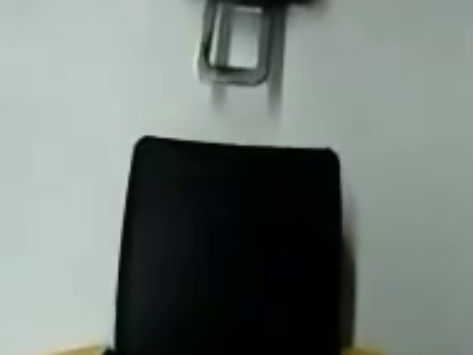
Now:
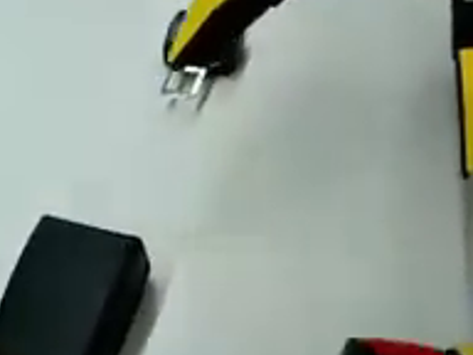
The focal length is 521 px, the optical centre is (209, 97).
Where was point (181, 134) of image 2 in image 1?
out of view
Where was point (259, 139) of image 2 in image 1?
out of view
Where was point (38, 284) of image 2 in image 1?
out of view
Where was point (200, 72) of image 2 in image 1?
out of view
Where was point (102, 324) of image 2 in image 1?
out of view
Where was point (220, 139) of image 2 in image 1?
out of view
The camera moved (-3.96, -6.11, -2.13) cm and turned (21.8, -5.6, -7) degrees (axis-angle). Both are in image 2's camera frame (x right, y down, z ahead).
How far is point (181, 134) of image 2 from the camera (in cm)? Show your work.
In image 1: out of view, so can't triangulate
Depth ≈ 29.7 cm
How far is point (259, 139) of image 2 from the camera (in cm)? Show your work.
In image 1: out of view, so can't triangulate
Depth ≈ 29.4 cm
